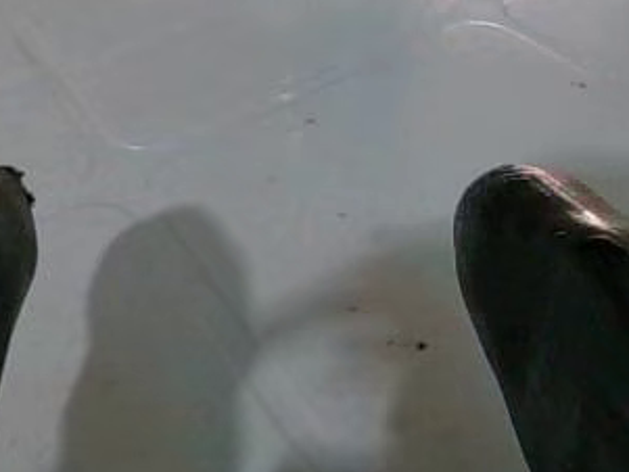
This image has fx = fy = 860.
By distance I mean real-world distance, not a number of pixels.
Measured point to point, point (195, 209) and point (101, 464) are 0.055m apart.
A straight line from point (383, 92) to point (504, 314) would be 0.101m long.
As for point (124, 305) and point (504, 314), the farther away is point (124, 305).
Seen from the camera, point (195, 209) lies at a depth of 0.159m.
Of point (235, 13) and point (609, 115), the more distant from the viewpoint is point (235, 13).
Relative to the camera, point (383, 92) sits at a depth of 0.191m.
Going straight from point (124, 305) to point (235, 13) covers 0.107m.
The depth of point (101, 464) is 0.119m.
